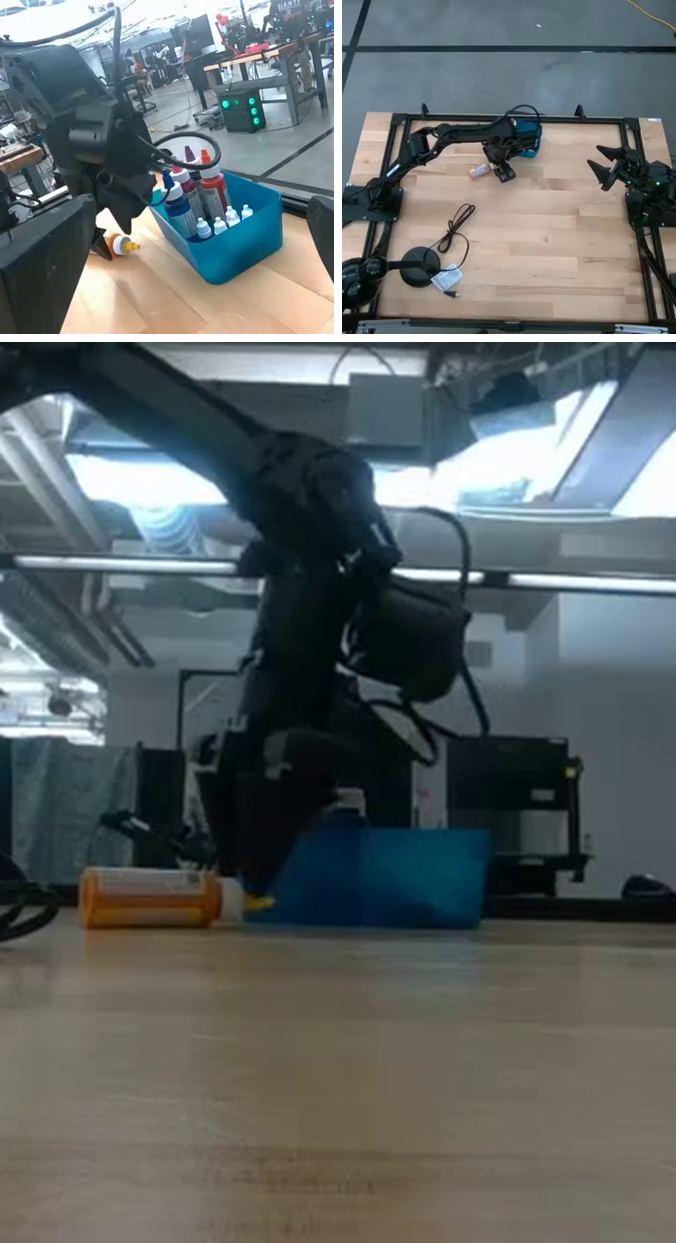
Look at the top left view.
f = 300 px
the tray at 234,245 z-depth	33 cm
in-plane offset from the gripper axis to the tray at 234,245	Right 6 cm, down 14 cm
